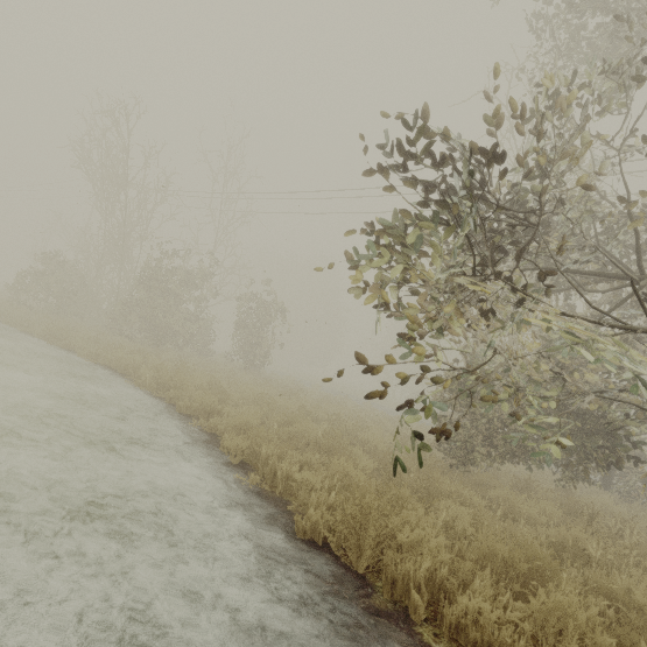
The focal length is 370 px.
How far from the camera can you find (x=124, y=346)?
12610mm

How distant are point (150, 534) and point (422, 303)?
3612 mm

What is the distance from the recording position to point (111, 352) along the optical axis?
39.1ft

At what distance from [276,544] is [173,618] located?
1.49 meters

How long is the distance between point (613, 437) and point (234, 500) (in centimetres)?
755

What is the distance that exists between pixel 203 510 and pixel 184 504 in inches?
9.7

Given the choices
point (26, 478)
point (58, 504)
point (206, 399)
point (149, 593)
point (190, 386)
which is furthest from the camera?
point (190, 386)

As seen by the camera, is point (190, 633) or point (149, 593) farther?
point (149, 593)

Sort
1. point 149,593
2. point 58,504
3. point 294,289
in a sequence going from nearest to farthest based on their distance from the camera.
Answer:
point 149,593, point 58,504, point 294,289

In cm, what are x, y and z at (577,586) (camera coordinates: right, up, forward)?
(271, -283, 399)

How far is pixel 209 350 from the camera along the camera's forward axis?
2222cm

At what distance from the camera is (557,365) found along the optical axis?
25.9ft

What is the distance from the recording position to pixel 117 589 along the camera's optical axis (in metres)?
2.79

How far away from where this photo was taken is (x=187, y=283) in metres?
18.1

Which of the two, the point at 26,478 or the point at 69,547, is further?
the point at 26,478

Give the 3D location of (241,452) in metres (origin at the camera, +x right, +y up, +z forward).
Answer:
(-1.39, -2.20, 6.13)

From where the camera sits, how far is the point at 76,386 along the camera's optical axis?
8.61 m

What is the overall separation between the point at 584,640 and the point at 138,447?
5.96 metres

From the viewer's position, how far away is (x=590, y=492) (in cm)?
1313

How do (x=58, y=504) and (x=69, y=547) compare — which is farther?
(x=58, y=504)

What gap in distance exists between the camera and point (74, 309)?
67.3 ft
